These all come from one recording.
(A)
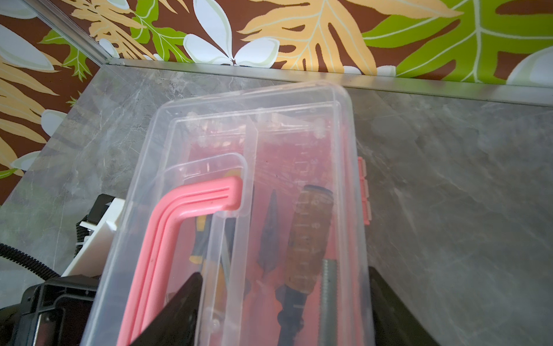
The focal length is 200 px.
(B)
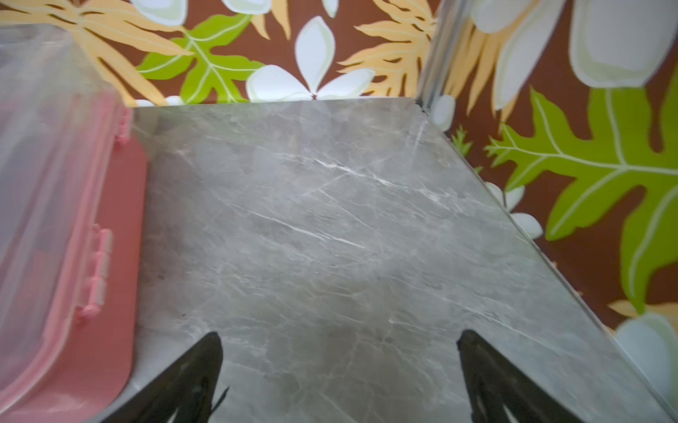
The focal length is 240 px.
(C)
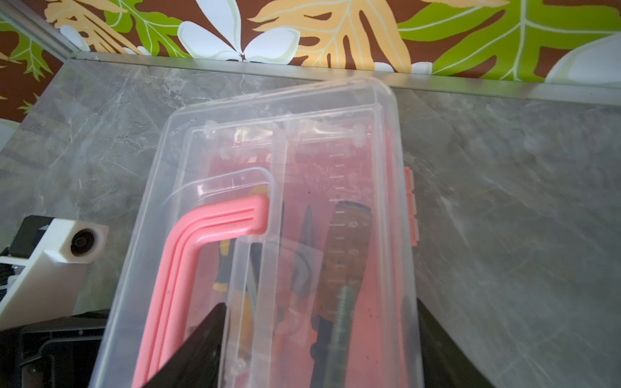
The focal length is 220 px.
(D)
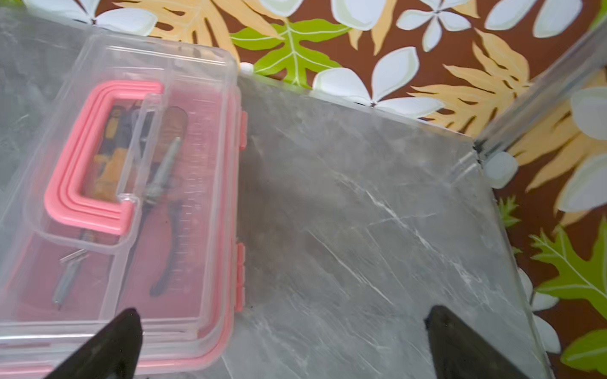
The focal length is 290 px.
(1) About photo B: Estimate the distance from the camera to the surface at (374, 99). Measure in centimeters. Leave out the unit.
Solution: 42.8
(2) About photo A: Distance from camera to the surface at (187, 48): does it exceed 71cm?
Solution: No.
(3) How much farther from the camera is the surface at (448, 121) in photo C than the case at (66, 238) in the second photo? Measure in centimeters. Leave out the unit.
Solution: 9.3
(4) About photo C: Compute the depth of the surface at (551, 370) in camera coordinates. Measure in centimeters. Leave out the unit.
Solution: 15.4
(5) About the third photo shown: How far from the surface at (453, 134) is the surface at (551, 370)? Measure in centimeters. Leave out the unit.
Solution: 18.7
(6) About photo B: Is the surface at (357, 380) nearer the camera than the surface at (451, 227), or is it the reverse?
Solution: surface at (357, 380)
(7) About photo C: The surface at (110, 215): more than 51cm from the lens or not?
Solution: No.
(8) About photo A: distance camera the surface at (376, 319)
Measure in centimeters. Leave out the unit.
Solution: 7.6
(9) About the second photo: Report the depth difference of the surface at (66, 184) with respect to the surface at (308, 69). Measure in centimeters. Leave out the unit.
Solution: -26.6
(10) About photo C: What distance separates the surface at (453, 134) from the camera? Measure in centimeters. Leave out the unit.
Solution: 22.2
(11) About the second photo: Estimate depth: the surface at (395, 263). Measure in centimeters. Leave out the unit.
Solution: 22.4
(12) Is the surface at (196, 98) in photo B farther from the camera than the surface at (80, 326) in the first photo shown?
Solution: Yes.
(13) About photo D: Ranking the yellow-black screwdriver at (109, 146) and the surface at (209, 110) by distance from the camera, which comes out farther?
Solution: surface at (209, 110)
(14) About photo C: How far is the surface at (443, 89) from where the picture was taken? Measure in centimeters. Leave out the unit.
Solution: 24.6
